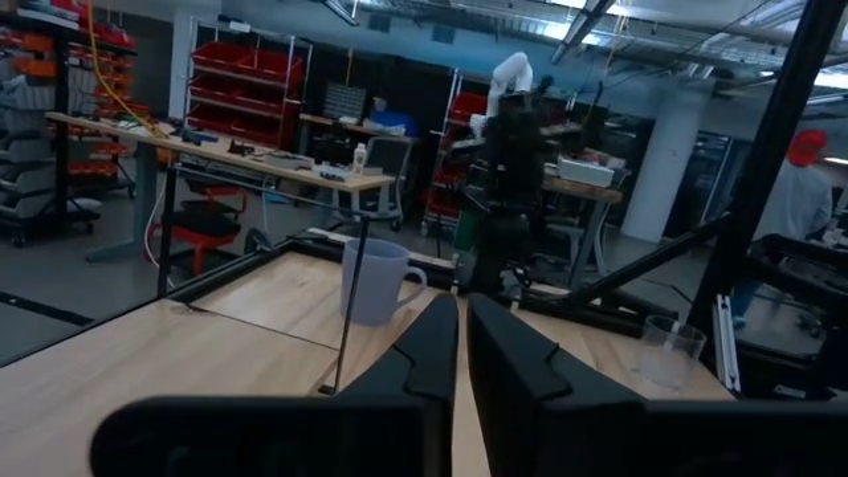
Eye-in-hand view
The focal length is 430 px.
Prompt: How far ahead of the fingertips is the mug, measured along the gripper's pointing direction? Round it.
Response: About 16 in.

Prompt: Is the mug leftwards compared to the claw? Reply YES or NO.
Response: YES.

